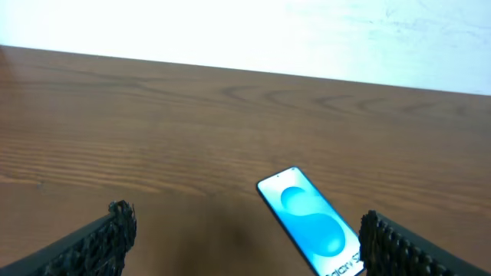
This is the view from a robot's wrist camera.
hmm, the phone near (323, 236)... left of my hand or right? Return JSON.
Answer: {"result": "right"}
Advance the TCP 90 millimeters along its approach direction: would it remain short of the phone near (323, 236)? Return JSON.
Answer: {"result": true}
